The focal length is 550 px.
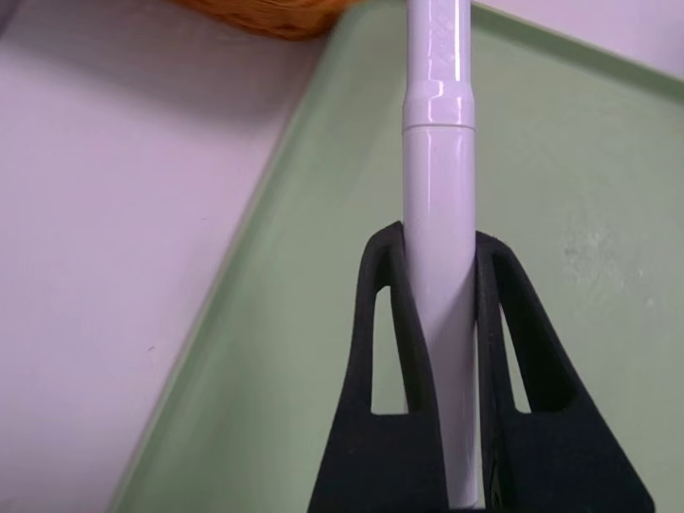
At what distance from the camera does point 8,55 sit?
12.18 inches

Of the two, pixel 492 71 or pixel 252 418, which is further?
pixel 492 71

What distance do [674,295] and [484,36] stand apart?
0.557 feet

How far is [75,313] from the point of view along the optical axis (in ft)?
0.893

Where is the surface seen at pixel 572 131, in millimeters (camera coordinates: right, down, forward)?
(123, -66, 279)

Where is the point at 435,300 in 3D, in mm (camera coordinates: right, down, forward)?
(20, 9, 111)

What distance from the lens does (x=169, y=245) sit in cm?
27.8

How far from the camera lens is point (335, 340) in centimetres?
25.8

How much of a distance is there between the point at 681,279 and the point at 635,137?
79mm

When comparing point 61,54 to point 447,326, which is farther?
point 61,54

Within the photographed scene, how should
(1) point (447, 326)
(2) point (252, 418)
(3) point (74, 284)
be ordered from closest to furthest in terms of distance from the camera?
(1) point (447, 326), (2) point (252, 418), (3) point (74, 284)

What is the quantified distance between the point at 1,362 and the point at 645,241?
317 millimetres

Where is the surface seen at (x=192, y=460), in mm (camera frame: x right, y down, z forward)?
(-66, 91, 248)

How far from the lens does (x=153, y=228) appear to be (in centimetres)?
28.1

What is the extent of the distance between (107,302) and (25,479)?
0.084 m

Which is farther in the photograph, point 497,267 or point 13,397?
point 13,397

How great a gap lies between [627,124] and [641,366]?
0.421 ft

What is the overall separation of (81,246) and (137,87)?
89 millimetres

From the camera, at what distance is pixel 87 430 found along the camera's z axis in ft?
0.847

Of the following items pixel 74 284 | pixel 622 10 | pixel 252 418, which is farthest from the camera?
pixel 622 10

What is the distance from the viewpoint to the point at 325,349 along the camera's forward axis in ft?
0.844

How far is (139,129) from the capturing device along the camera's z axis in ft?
0.968

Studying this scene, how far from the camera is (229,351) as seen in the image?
25.9 cm
